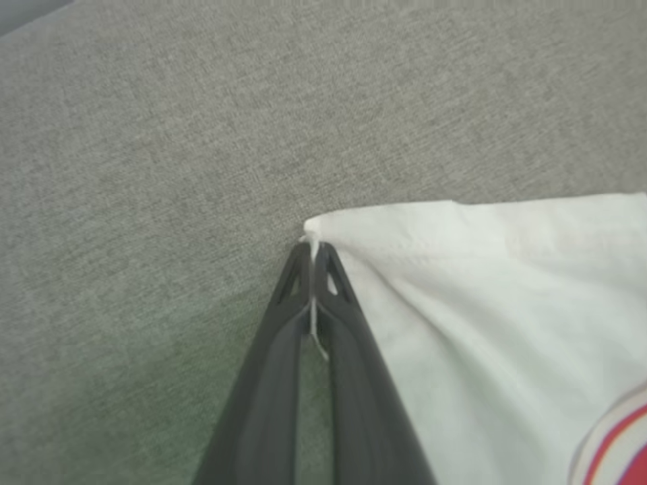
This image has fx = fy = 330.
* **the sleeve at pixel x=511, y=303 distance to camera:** 4 inches
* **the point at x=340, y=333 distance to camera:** 3 inches
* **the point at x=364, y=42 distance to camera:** 4 inches
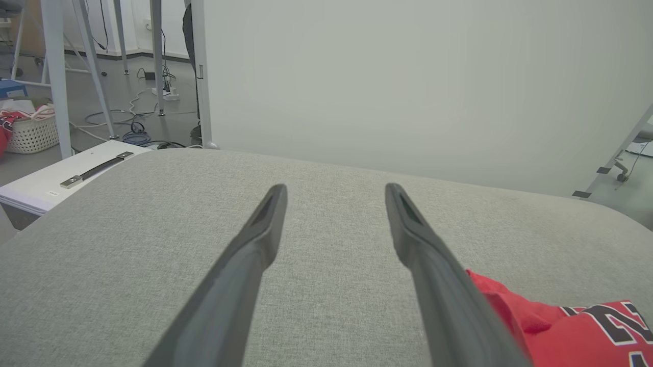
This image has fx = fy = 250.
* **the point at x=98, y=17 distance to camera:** 82 inches
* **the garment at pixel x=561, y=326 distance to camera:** 8 inches
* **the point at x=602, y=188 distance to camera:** 29 inches
